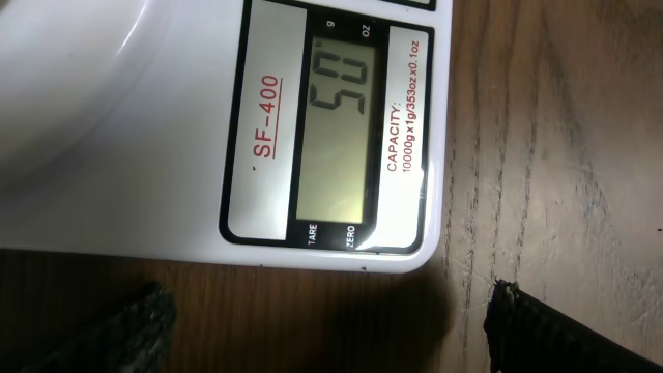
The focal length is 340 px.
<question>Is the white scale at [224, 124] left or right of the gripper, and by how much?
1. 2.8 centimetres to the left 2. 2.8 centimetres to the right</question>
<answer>1</answer>
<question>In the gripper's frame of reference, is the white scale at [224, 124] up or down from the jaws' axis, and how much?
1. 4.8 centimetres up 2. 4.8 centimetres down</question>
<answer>1</answer>
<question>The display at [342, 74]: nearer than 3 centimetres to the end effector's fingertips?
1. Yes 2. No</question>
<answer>2</answer>
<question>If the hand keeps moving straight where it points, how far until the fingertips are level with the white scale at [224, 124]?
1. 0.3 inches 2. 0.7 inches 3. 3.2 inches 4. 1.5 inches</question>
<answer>2</answer>
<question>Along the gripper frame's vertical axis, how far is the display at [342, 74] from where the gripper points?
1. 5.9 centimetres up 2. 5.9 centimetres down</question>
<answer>1</answer>
